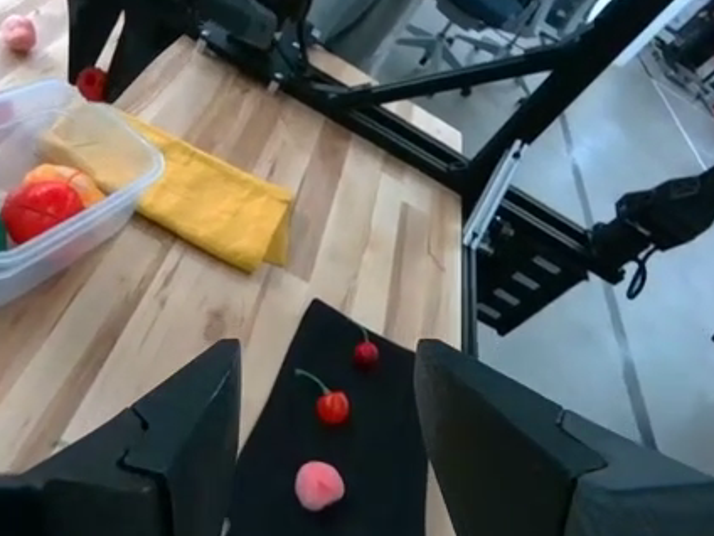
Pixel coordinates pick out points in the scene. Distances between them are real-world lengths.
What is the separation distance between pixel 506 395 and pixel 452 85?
2.264ft

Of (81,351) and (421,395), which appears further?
(81,351)

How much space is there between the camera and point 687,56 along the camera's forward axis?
6.13 m

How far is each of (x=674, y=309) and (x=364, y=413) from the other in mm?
3168

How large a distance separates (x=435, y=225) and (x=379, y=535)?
427 mm

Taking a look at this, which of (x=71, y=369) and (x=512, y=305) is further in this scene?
(x=512, y=305)

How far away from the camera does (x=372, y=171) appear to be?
736mm

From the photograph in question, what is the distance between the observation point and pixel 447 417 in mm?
92

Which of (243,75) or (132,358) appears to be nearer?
(132,358)

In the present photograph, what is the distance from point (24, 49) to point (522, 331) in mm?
2078

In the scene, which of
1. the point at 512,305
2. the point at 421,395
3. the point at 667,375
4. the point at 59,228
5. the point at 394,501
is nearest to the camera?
the point at 421,395

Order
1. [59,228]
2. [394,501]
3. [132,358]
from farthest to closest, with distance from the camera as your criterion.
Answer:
[394,501] → [132,358] → [59,228]

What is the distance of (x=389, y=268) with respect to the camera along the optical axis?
2.062ft

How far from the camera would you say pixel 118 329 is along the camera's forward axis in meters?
0.40

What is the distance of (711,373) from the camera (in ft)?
9.53

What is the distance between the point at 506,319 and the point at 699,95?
6344 mm

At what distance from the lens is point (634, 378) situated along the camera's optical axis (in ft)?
8.20

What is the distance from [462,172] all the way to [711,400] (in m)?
2.55

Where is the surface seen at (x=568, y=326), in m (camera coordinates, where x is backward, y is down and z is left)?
(-2.479, 0.252, -0.901)

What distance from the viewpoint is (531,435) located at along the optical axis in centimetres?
7.0

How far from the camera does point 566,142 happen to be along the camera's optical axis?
12.495 ft

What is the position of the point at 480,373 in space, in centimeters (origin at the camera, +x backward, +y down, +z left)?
(-9.1, 1.7, -2.0)

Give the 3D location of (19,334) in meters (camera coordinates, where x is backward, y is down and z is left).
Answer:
(-0.359, 0.047, 0.239)
